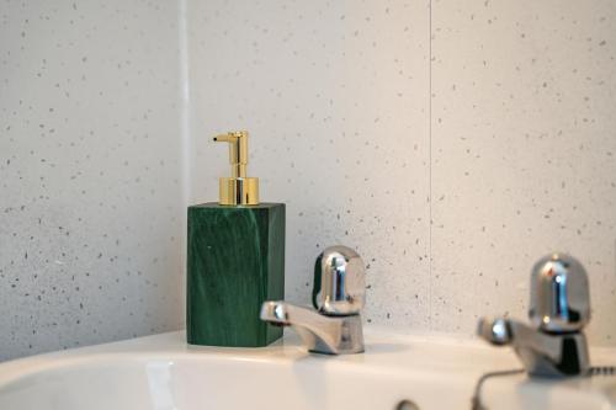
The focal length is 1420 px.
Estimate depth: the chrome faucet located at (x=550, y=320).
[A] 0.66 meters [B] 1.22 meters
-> [B] 1.22 meters
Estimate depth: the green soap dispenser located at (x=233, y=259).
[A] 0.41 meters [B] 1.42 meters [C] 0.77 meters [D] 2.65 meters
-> [B] 1.42 meters
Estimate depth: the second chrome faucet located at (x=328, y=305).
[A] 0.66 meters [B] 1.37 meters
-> [B] 1.37 meters
